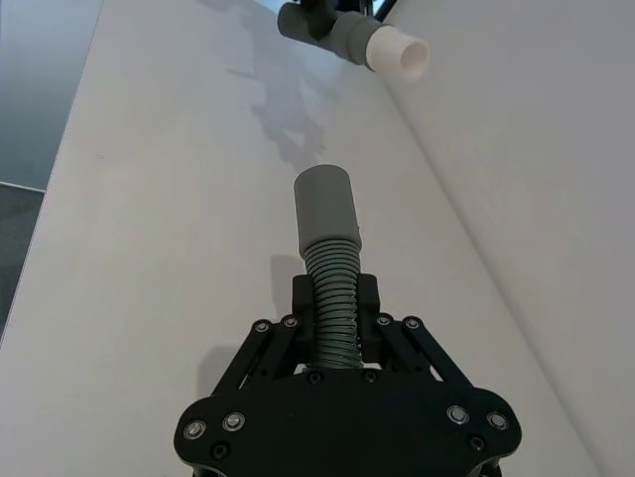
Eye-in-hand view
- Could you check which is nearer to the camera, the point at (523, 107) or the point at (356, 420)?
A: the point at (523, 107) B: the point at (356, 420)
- B
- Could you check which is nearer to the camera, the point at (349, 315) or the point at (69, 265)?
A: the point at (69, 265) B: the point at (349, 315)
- B
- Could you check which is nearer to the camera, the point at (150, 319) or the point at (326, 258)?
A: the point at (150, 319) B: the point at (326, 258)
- B
